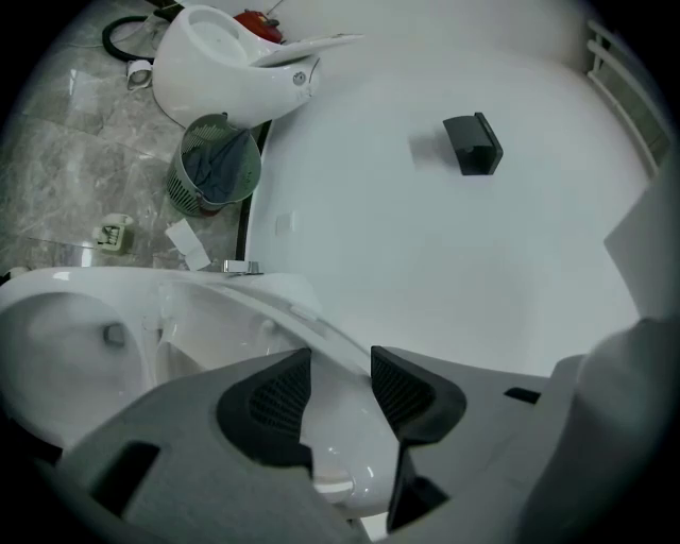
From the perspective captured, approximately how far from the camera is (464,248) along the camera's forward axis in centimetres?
36.6

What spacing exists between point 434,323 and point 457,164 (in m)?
0.491

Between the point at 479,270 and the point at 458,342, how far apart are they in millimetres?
200

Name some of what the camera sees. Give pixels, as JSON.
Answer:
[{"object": "bowl", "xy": [74, 351]}]

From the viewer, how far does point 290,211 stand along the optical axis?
636 millimetres

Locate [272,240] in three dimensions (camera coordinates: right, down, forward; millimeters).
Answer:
(-296, -132, 663)

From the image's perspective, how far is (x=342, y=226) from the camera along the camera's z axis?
52.6cm

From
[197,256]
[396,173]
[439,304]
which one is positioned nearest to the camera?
[439,304]

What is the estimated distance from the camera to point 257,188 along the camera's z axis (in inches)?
30.28

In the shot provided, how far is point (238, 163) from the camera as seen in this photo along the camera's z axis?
0.545m

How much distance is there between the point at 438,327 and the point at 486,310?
13.7 centimetres

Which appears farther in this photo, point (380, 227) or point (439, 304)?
point (380, 227)

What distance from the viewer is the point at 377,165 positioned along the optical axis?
493mm

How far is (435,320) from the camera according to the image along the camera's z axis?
382 mm

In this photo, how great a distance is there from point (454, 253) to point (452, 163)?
297mm

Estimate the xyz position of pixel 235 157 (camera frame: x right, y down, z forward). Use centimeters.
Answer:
(-44.4, -47.9, 52.3)

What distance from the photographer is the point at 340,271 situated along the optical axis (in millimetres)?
513

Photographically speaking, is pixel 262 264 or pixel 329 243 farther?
pixel 262 264
